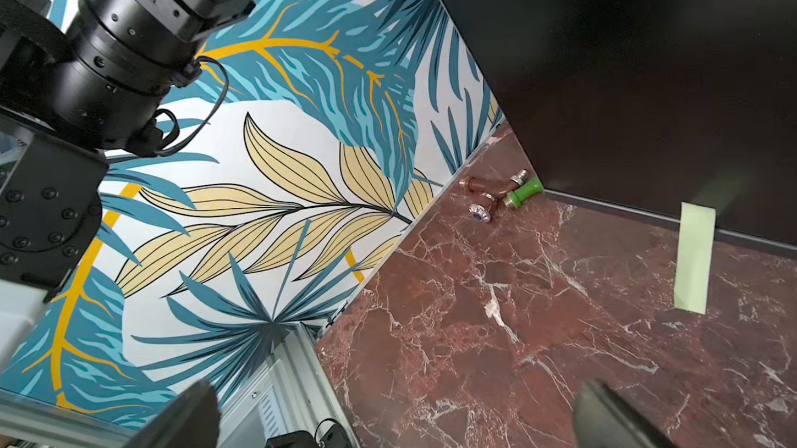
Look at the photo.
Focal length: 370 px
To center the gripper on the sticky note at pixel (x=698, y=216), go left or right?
right

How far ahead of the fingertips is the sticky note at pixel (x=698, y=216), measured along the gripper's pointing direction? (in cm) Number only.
16.8

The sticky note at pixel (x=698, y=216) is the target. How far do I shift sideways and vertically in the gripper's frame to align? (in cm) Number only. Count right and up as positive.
[21.6, -4.8]

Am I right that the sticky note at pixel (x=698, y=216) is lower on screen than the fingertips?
no

